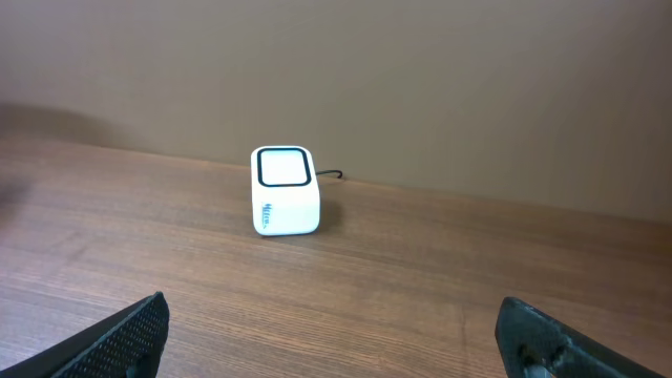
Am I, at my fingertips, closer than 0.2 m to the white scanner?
No.
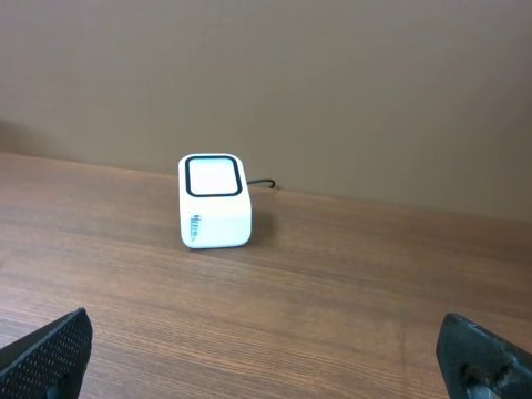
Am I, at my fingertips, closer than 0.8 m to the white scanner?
Yes.
